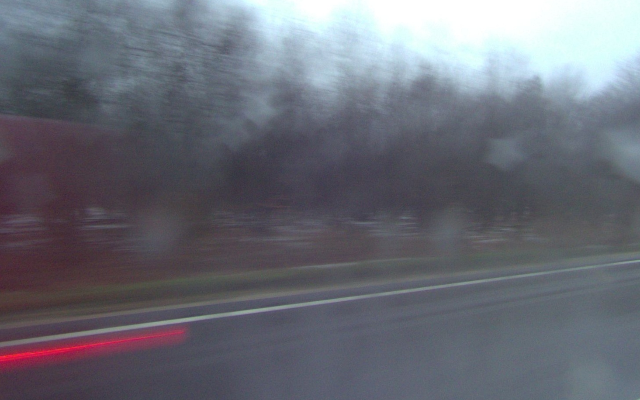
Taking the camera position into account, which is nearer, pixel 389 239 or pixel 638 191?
pixel 389 239

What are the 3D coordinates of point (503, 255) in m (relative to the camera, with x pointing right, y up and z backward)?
(4.13, -1.19, -9.58)

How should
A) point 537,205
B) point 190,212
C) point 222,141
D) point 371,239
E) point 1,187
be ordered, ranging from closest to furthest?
point 1,187, point 190,212, point 222,141, point 371,239, point 537,205

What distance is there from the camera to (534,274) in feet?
24.9

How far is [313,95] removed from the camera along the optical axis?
15079 mm

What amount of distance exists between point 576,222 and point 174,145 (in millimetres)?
27618

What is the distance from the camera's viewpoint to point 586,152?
22188mm

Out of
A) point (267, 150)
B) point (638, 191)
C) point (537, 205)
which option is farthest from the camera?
point (638, 191)

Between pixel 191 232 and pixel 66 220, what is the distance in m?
0.53

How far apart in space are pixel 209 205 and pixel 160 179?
268 mm

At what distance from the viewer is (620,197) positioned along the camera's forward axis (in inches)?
1089

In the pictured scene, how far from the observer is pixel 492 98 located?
64.6 feet

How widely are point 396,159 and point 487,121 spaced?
15.5 feet

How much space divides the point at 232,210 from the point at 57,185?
791 mm

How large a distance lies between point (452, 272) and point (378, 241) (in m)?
6.13

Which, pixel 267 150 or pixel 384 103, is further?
pixel 384 103

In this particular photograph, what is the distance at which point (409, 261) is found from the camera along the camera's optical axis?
8485 mm

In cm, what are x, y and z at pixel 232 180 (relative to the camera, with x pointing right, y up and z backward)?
(-46, 10, -227)

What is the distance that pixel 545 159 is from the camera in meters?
17.7

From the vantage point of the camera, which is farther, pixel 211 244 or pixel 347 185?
pixel 347 185

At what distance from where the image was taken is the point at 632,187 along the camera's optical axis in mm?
27218

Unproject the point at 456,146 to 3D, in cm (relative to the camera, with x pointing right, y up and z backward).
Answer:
(619, 234, -1926)

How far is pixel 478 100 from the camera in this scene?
1799 cm
